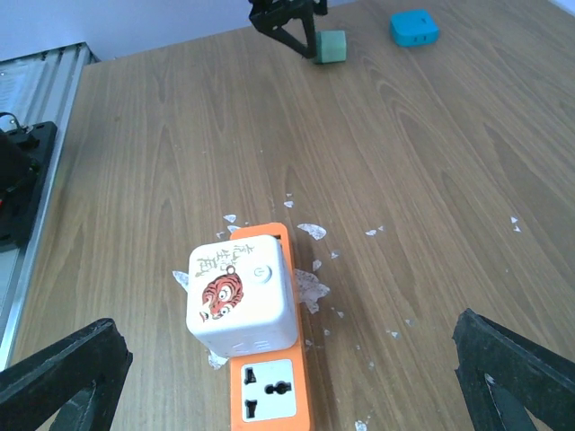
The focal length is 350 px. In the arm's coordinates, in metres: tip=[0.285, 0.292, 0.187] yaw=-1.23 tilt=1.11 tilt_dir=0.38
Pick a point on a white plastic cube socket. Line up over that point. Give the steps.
White plastic cube socket: at (240, 313)
Where the gripper would land: (314, 416)
Gap right in the image ≈ -0.035 m
Gap up in the image ≈ 0.042 m
Image right, in the arm's axes = (cos(yaw), sin(yaw)) = (cos(-1.23), sin(-1.23)) = (0.334, -0.942)
Image up, in the arm's axes = (-sin(yaw), cos(yaw)) = (0.942, 0.334)
Move = gap right * image right + gap up * image up = -0.035 * (0.334, -0.942) + 0.042 * (0.942, 0.334) = (0.028, 0.047) m
New position = tip + move = (0.285, 0.292) + (0.028, 0.047) = (0.313, 0.339) m
Distance to move = sqrt(0.028^2 + 0.047^2) = 0.055 m
Lined up to begin with (within 0.02 m)? 0.055 >= 0.02, so no
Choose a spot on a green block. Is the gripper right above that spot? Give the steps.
Green block: at (332, 45)
Where the gripper would land: (314, 416)
Gap right in the image ≈ 0.048 m
Gap up in the image ≈ 0.424 m
Image right, in the arm's axes = (cos(yaw), sin(yaw)) = (cos(-1.23), sin(-1.23)) = (0.334, -0.942)
Image up, in the arm's axes = (-sin(yaw), cos(yaw)) = (0.942, 0.334)
Move = gap right * image right + gap up * image up = 0.048 * (0.334, -0.942) + 0.424 * (0.942, 0.334) = (0.415, 0.096) m
New position = tip + move = (0.285, 0.292) + (0.415, 0.096) = (0.700, 0.388) m
Distance to move = sqrt(0.415^2 + 0.096^2) = 0.426 m
Lined up (within 0.02 m)? 0.426 >= 0.02, so no
